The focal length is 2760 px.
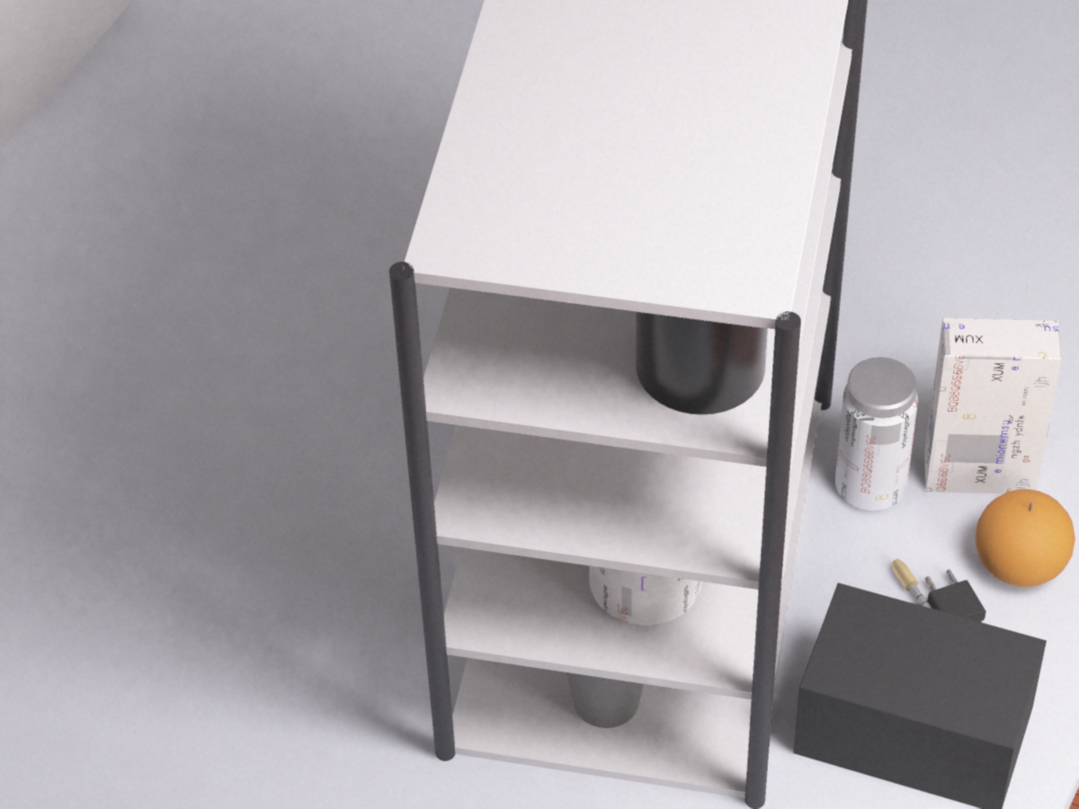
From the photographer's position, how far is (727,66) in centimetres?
185.3

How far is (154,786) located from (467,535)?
0.384 m

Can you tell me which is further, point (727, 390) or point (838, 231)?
point (838, 231)

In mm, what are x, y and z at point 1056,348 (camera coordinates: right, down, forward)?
(410, -45, 2192)

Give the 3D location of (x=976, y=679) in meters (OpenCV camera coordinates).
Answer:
(0.331, 0.208, 2.091)

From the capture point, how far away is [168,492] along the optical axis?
234.4cm

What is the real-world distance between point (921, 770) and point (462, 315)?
53.2 cm

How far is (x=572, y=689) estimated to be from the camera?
214.9 cm

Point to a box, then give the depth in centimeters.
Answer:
[918,697], 208.2 centimeters

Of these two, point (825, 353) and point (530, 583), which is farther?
point (825, 353)

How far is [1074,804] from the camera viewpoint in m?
2.882

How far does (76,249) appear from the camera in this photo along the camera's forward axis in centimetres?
252.7

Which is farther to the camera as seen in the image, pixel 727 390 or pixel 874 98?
pixel 874 98

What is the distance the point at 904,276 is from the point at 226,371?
2.006 ft

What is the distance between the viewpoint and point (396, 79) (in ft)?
8.730

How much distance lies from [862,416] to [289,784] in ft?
1.778

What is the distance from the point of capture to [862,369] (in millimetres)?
2233

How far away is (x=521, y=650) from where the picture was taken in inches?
80.83
